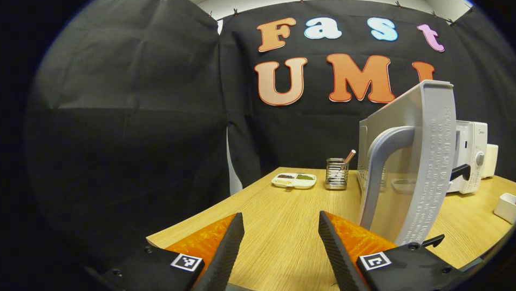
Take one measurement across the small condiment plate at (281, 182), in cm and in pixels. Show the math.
Physical size ≈ 16.2 cm
Opposite edges: (272, 178), (315, 182)
Apparent size = √((315 - 272)² + (182 - 178)²) = 43 px
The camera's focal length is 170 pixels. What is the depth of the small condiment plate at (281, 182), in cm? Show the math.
Depth = focal length · physical size / apparent size = 170 · 16.2 / 43 = 64.0 cm
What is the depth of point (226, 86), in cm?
103.6
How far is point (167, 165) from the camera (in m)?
0.651
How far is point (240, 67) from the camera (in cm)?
104.5
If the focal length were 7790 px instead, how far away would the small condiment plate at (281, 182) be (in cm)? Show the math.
Depth = focal length · physical size / apparent size = 7790 · 16.2 / 43 = 2934.8 cm
